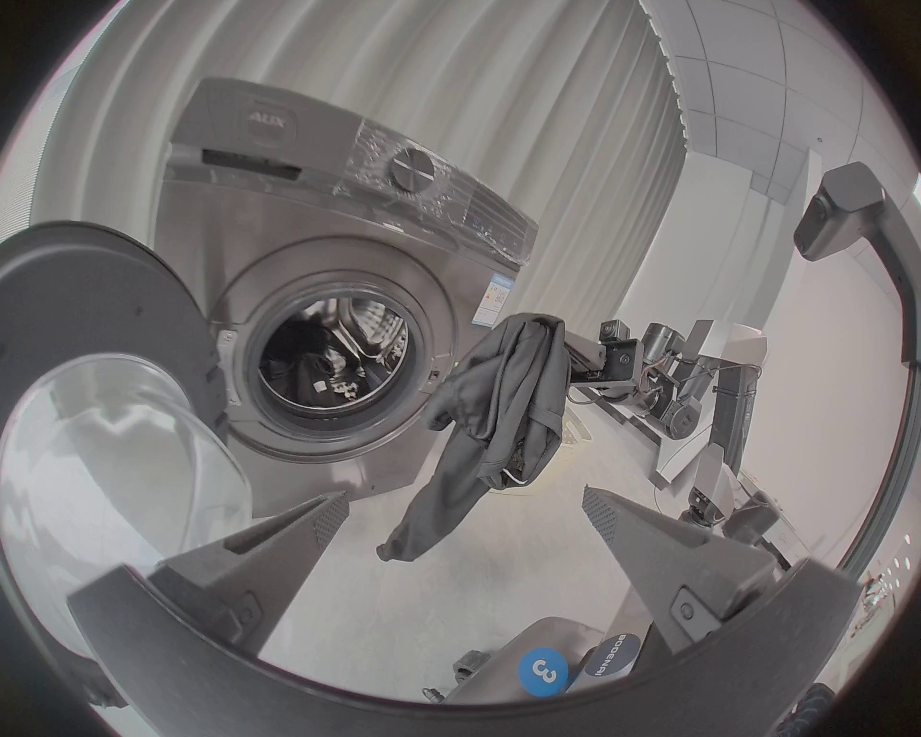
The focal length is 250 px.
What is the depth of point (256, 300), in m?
0.262
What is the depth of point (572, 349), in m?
0.245
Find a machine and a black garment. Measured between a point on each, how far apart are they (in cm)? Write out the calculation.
Machine: pixel (343, 265), depth: about 30.8 cm
Black garment: pixel (503, 395), depth: about 21.6 cm
Gap in the image plane: about 25.7 cm
Depth gap = 30.8 - 21.6 = 9.2 cm
Straight-line distance = sqrt(gap in the image plane^2 + depth gap^2) = sqrt(25.7^2 + 9.2^2) = 27.3 cm
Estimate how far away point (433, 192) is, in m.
0.299
